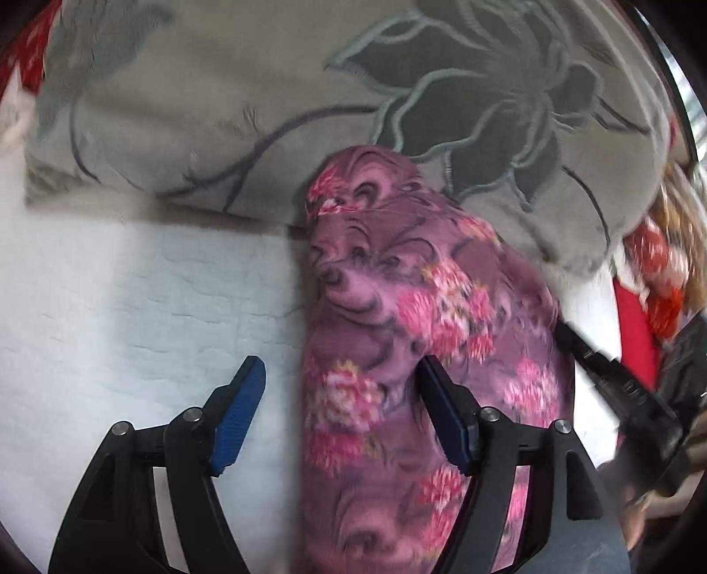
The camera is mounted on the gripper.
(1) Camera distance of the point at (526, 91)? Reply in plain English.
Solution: Depth: 94 mm.
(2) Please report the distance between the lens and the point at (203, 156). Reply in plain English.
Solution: Somewhere near 119 mm.
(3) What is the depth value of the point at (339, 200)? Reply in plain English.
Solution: It's about 126 mm away.
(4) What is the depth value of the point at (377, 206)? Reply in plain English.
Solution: I'd estimate 128 mm.
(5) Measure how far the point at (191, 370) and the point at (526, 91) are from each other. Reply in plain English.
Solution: About 231 mm.
